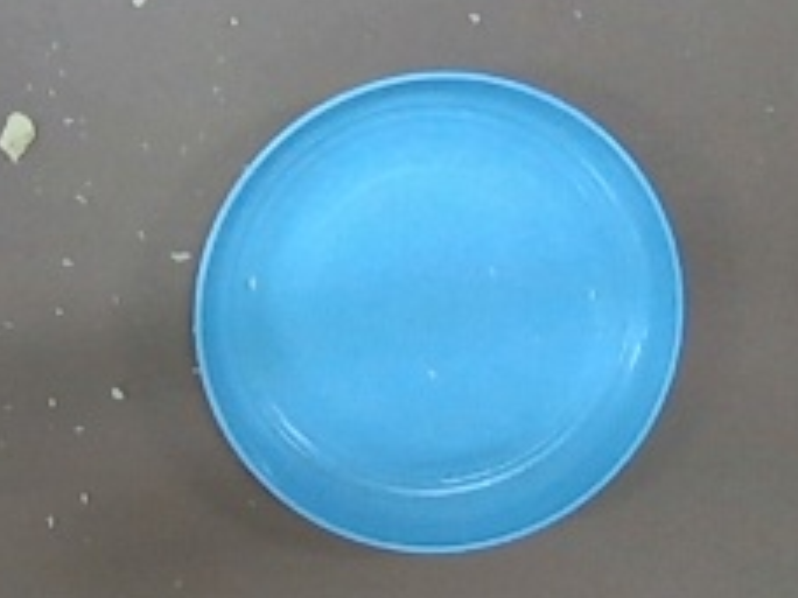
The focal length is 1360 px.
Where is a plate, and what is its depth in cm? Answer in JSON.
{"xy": [442, 264], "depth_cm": 56.2}
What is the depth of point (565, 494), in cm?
56.3
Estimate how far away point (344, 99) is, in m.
0.537
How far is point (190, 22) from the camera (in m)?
0.555
